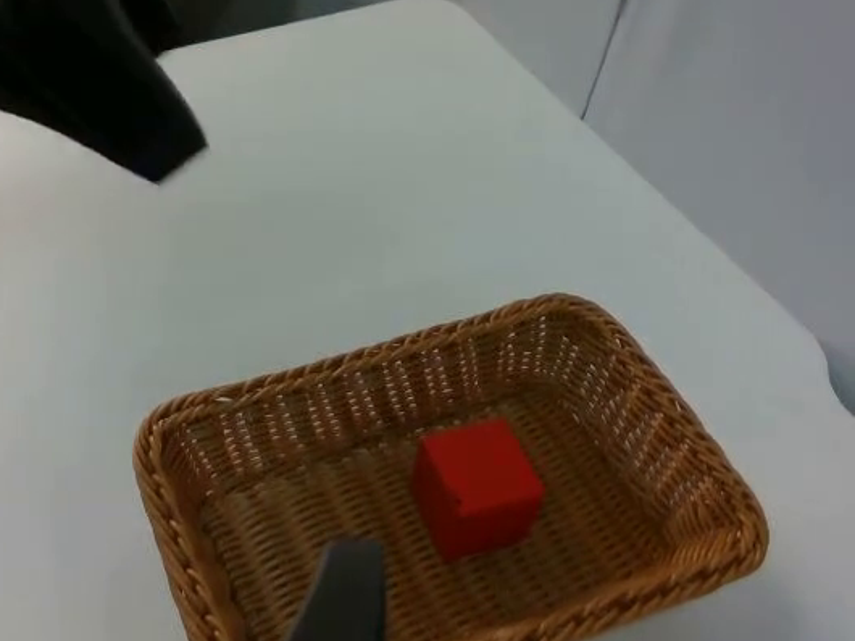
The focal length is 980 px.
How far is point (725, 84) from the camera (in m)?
0.689
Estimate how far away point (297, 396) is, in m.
0.535
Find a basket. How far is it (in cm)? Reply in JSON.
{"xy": [170, 473], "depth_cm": 49.5}
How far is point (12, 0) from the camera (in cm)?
25.1
